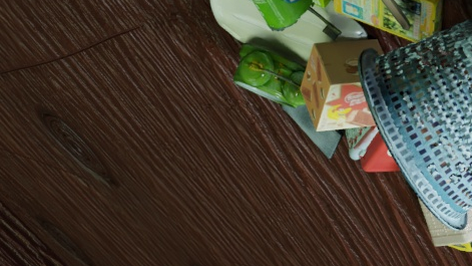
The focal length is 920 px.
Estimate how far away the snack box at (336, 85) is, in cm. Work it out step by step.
Edges: (341, 40), (341, 129)
Physical span ≈ 11.9 cm
Span in the image = 129 − 40 = 89 px
Distance = focal length × physical span / span in the image = 920 × 11.9 / 89 = 123.0 cm
